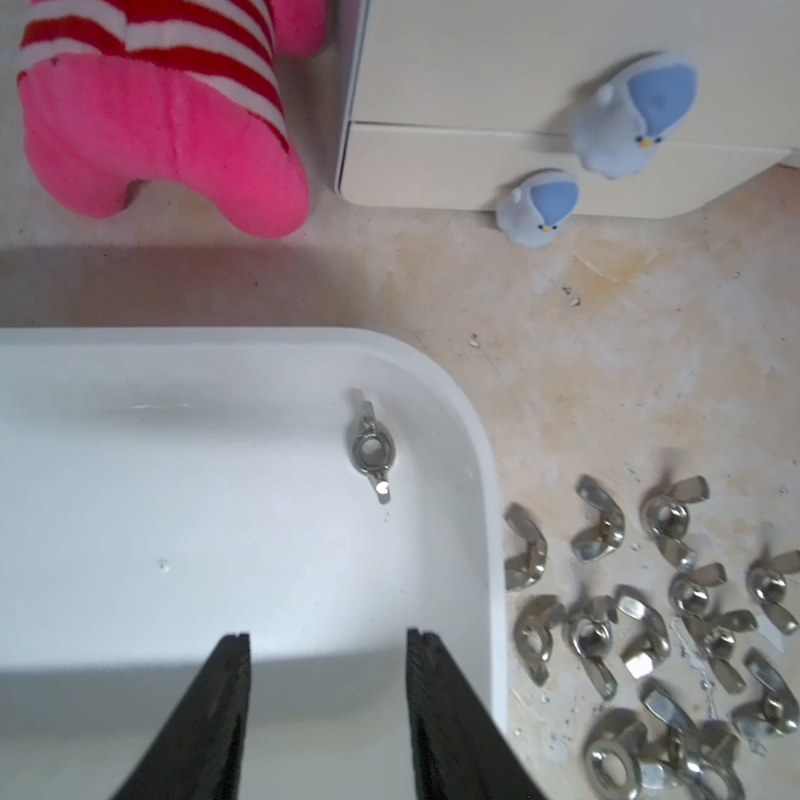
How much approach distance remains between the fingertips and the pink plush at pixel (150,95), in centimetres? 10 cm
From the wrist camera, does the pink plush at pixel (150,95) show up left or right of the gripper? left
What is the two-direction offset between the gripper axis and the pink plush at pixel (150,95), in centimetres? left: 6 cm / up: 10 cm
